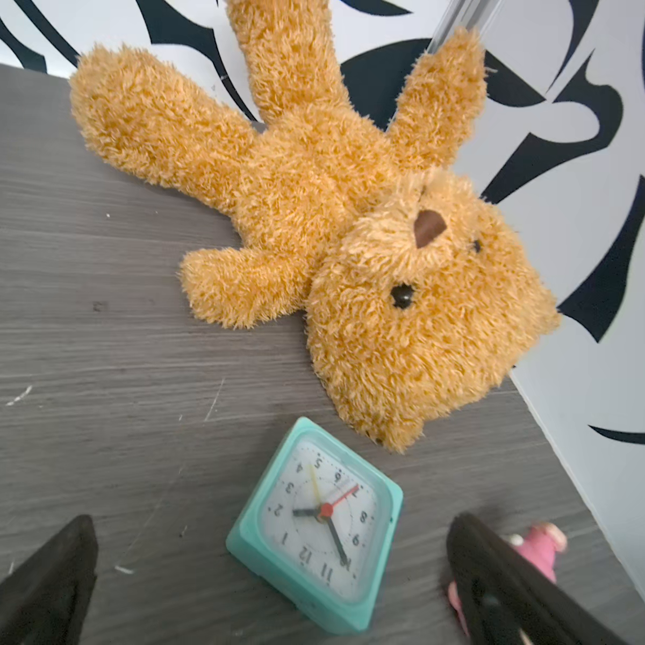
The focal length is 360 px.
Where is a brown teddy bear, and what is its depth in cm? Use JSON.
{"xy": [376, 245], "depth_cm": 17.5}
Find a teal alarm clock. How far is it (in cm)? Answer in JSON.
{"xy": [315, 525], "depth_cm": 14.9}
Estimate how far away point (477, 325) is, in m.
0.175
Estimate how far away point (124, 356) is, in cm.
19.7
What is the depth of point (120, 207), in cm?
26.3
